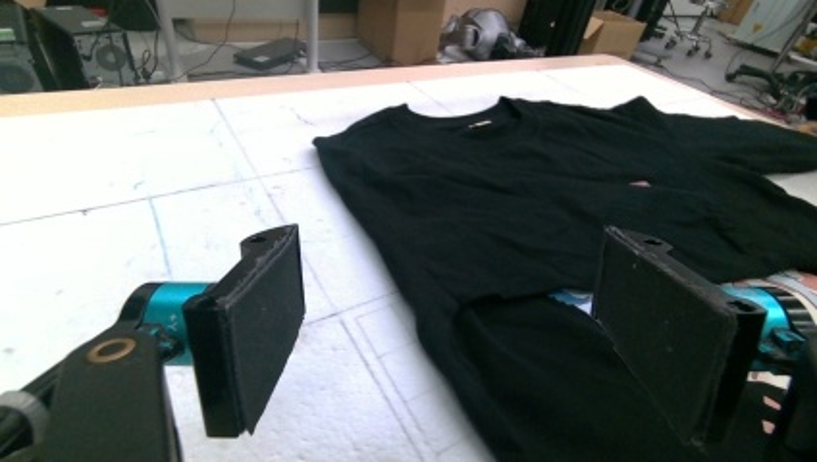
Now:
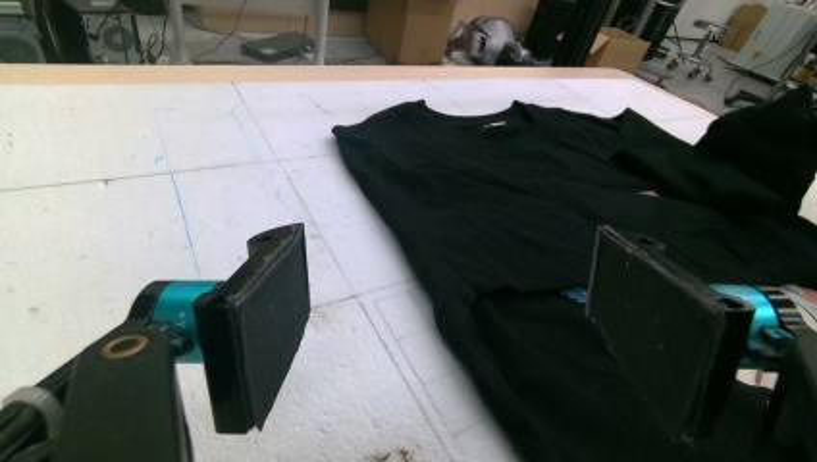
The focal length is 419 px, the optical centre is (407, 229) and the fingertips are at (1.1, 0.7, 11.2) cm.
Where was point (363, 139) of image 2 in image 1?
[344, 149]
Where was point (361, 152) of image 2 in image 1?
[343, 163]
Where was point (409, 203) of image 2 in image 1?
[391, 212]
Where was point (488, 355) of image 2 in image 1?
[471, 367]
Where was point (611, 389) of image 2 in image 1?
[600, 396]
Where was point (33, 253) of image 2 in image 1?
[10, 291]
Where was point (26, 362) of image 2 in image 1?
out of view
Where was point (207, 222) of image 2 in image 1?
[186, 247]
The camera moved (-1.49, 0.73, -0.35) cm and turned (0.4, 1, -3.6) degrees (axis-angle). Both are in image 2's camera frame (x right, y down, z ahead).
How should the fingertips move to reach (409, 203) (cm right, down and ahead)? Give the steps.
Same point in image 1: (391, 212)
Lens distortion: small
Without the rotation = (391, 212) rotated by (-0.4, -1, 3.6) degrees = (385, 214)
Parallax in x = 385 - 409 = -24 px
Pixels from centre = 385 - 407 = -22 px
Depth = (focal length * move right - pixels from centre * move ahead) / parallax = (419 * (-1.49) - (-22) * (-0.35)) / (-24) = (-624.31 - 7.7) / (-24) = -632.01 / (-24) = 26.3 cm
Right of the camera = (x - centre x) * depth / focal length = (409 - 407) * 26.3 / 419 = 0.1 cm
Down from the camera = (y - centre y) * depth / focal length = (203 - 229) * 26.3 / 419 = -1.6 cm
From the fingertips = (right, down, depth) - fingertips = (0.1, -1.6, 26.3) - (1.1, 0.7, 11.2) = (-1.0, -2.3, 15.1) cm
Would the fingertips close on that exact spot? no
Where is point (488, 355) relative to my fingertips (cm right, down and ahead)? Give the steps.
Same point in image 1: (471, 367)
Lens distortion: small
Without the rotation = (471, 367) rotated by (-0.4, -1, 3.6) degrees = (455, 373)
Parallax in x = 455 - 488 = -33 px
Pixels from centre = 455 - 407 = 48 px
Depth = (focal length * move right - pixels from centre * move ahead) / parallax = (419 * (-1.49) - 48 * (-0.35)) / (-33) = (-624.31 - (-16.8)) / (-33) = -607.51 / (-33) = 18.4 cm
Right of the camera = (x - centre x) * depth / focal length = (488 - 407) * 18.4 / 419 = 3.6 cm
Down from the camera = (y - centre y) * depth / focal length = (355 - 229) * 18.4 / 419 = 5.5 cm
From the fingertips = (right, down, depth) - fingertips = (3.6, 5.5, 18.4) - (1.1, 0.7, 11.2) = (2.5, 4.8, 7.2) cm
Would the fingertips close on that exact spot? no
